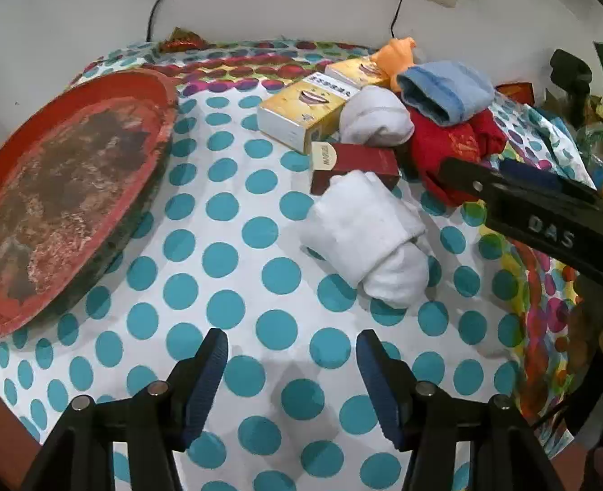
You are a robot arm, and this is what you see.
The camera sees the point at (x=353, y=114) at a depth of 19.2 cm.
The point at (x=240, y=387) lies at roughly 14.1 cm from the camera.
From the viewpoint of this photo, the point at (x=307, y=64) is 30.1 cm away.
